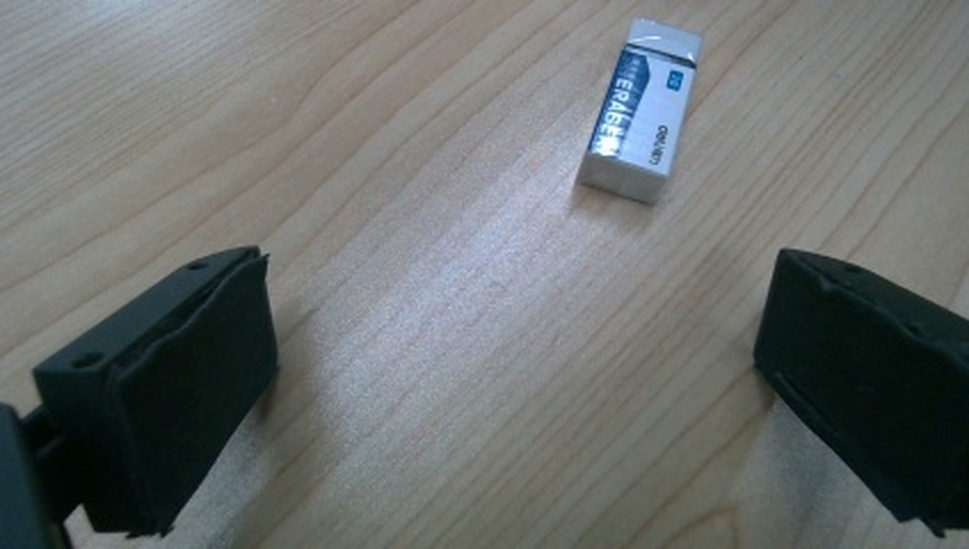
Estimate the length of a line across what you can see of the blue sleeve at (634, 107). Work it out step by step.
Real size ~ 1.7 cm
Edge pixels: (605, 97), (681, 123)
Size in pixels = sqrt((681 - 605)**2 + (123 - 97)**2) = 80 px
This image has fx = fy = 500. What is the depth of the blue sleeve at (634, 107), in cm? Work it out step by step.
Depth = focal length * real size / size in pixels = 500 * 1.7 / 80 = 10.6 cm
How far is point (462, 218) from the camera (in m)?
0.11
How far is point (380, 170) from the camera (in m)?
0.11
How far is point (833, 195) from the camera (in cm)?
11.2
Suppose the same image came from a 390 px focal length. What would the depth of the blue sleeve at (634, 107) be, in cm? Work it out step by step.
Depth = focal length * real size / size in pixels = 390 * 1.7 / 80 = 8.3 cm
